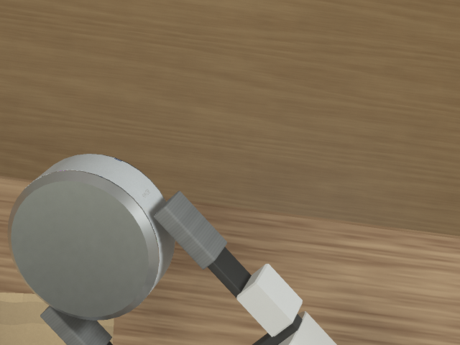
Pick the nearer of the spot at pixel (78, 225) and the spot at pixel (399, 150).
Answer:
spot at pixel (78, 225)
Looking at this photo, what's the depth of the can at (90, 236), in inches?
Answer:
23.1
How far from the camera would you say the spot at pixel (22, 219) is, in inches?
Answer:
23.4
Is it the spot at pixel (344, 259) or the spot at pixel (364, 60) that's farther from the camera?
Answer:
spot at pixel (364, 60)
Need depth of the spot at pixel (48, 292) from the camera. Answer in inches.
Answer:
23.9
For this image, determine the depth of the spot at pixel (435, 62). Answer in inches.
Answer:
66.7
